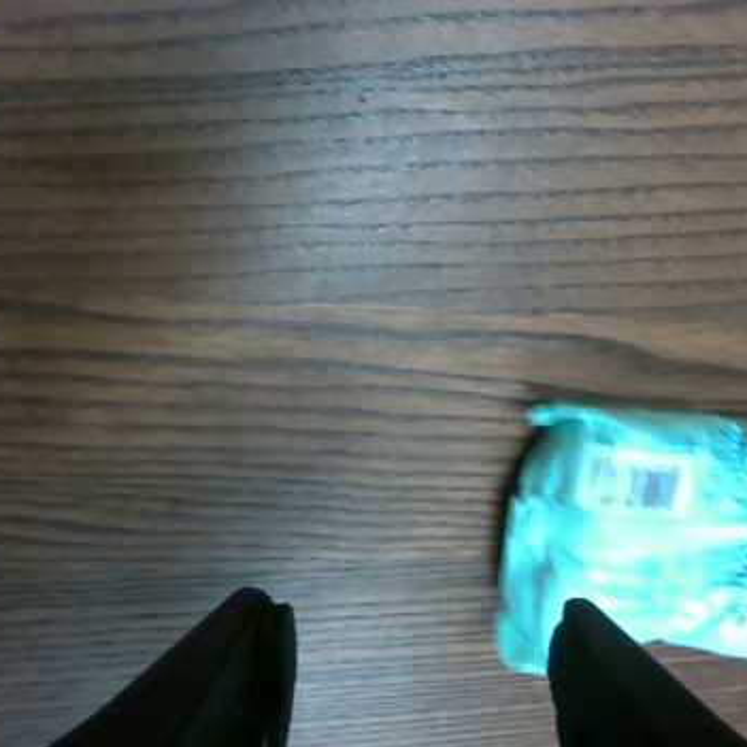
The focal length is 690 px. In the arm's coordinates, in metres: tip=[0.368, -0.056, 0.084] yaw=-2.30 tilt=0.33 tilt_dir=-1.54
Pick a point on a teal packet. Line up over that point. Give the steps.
Teal packet: pixel (656, 488)
Going straight down, the gripper lands at: (327, 432)
Error right in the picture ≈ 0.087 m
Error up in the picture ≈ -0.015 m
Picture right, in the arm's axes = (cos(yaw), sin(yaw)) = (cos(-2.30), sin(-2.30)) = (-0.666, -0.746)
Picture up, in the arm's axes = (-sin(yaw), cos(yaw)) = (0.746, -0.666)
Move = error right × picture right + error up × picture up = 0.087 × (-0.666, -0.746) + (-0.015) × (0.746, -0.666) = (-0.069, -0.055) m
Goal = tip + move = (0.368, -0.056) + (-0.069, -0.055) = (0.299, -0.111) m
Distance to move = √((-0.069)² + (-0.055)²) = 0.088 m
Lined up to begin with (within 0.02 m)? 0.088 ≥ 0.02, so no
